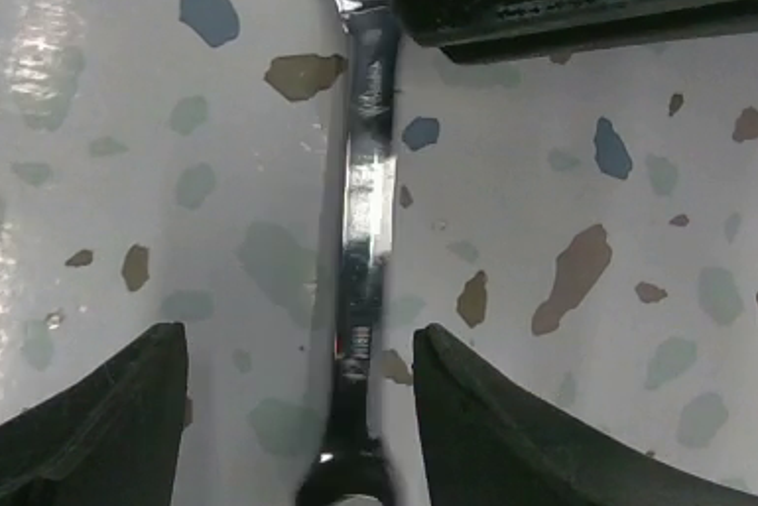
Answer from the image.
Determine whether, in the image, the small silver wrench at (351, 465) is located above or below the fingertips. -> below
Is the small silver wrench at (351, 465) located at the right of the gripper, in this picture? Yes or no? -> yes
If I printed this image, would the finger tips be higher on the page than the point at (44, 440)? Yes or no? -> yes
